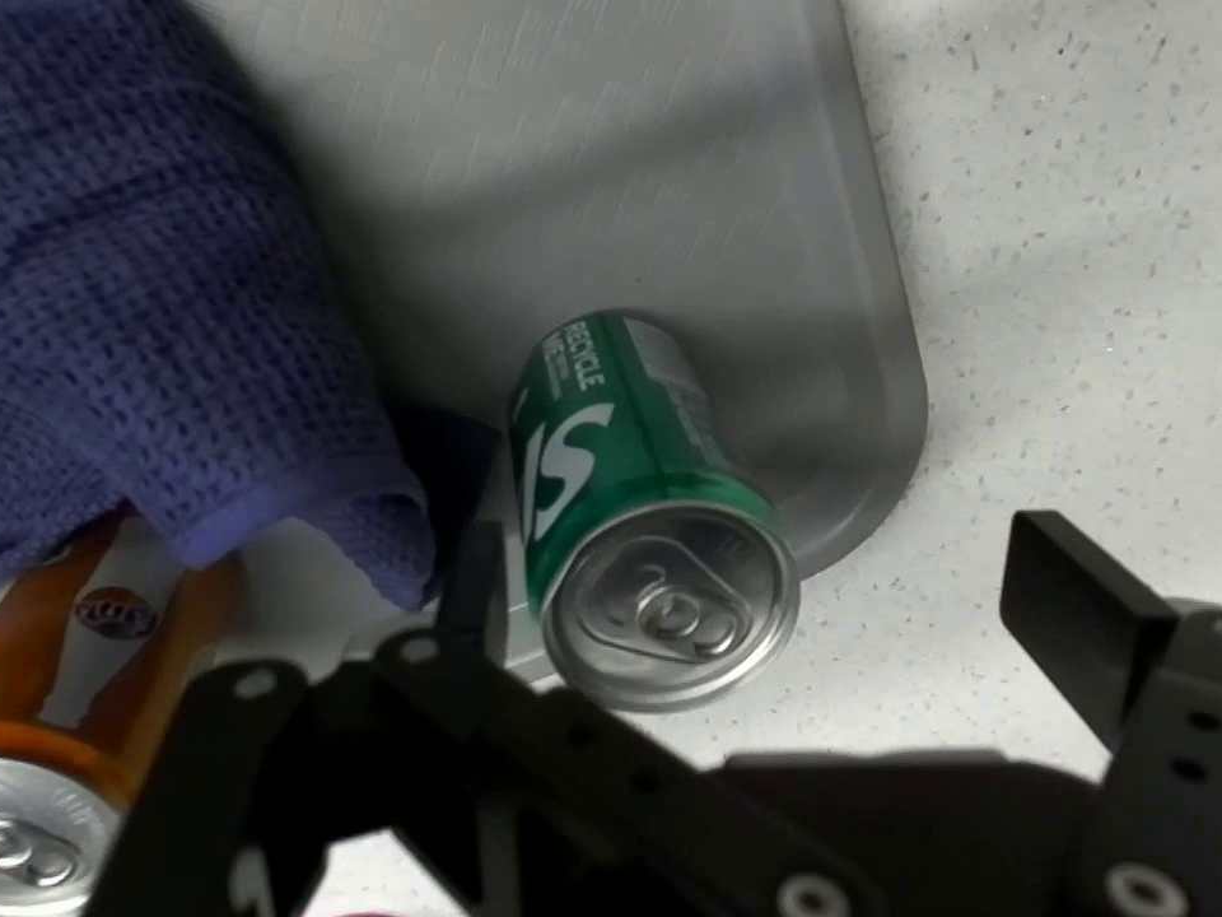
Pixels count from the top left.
1. Would sliding the green Sprite can at pixel (660, 562) a little rightward in the image bring it nearer to the orange aluminium can at pixel (15, 772)?
A. no
B. yes
A
2. Sweeping the gripper from the image's left edge toward its right edge, which object does it meet first, the green Sprite can at pixel (660, 562) or the orange aluminium can at pixel (15, 772)?
A. the orange aluminium can
B. the green Sprite can
A
3. In top-left-origin pixel coordinates, would checking whether the y of the orange aluminium can at pixel (15, 772) exceeds the y of the green Sprite can at pixel (660, 562) return true?
A. yes
B. no
A
